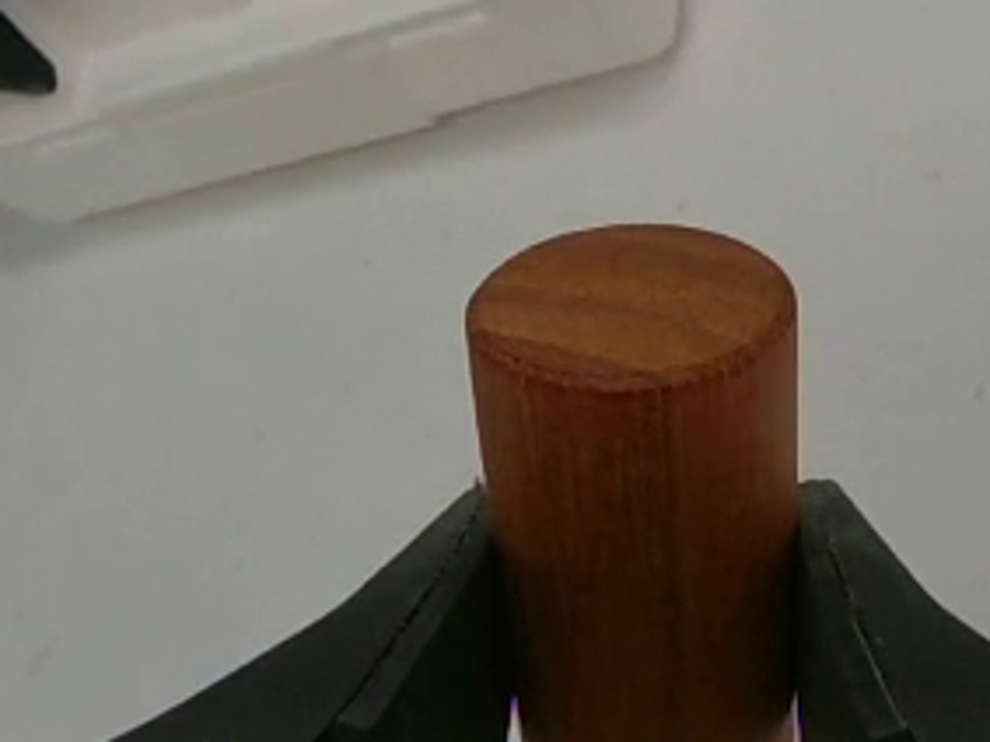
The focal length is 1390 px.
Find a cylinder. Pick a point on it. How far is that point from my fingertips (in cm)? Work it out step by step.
Where the fingertips would meet: pixel (657, 518), depth ≈ 14.9 cm
Cylinder: pixel (634, 344), depth ≈ 11.5 cm
Forward = object depth - fingertip depth = 11.5 - 14.9 = -3.4 cm
Right of the fingertips ≈ -0.1 cm
Down from the fingertips ≈ -1.9 cm
Total distance = √(forward² + right² + down²) = √((-3.4)² + (-0.1)² + (-1.9)²) = 3.9 cm
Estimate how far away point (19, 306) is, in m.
0.552
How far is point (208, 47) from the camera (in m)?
0.559
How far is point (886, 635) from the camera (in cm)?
9.9
